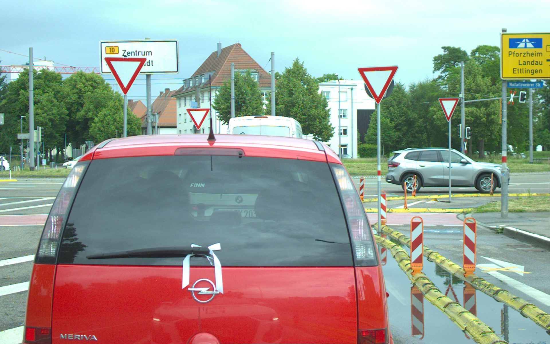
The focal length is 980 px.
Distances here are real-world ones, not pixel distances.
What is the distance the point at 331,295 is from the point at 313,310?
0.09m

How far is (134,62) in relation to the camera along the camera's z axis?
62.3 ft

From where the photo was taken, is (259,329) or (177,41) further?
(177,41)

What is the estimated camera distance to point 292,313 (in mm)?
3940

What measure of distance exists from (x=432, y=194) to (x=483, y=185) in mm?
1865

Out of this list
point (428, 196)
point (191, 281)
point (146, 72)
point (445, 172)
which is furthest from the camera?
point (445, 172)

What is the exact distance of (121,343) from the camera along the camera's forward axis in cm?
393

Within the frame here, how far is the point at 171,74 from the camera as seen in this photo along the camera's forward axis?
23.2 m

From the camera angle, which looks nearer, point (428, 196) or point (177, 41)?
point (177, 41)

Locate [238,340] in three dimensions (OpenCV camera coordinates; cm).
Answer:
(-14, 68, 392)

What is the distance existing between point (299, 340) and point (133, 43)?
19.8 m

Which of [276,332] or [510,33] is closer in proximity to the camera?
[276,332]

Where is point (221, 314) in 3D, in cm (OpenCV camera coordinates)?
(-21, 58, 391)

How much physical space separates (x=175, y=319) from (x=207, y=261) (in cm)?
26

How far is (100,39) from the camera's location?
2294cm

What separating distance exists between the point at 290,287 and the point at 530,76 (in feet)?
66.8

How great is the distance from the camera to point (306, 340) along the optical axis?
3938 millimetres

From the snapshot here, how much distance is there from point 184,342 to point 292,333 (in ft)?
1.42

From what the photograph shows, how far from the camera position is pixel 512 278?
41.6ft

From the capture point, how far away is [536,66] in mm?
23233

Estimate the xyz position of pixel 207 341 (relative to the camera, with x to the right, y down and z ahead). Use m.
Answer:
(-0.26, 0.68, 3.90)

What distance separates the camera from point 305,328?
3.95 m

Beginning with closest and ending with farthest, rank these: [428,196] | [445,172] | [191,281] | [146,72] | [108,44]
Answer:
[191,281], [146,72], [108,44], [428,196], [445,172]
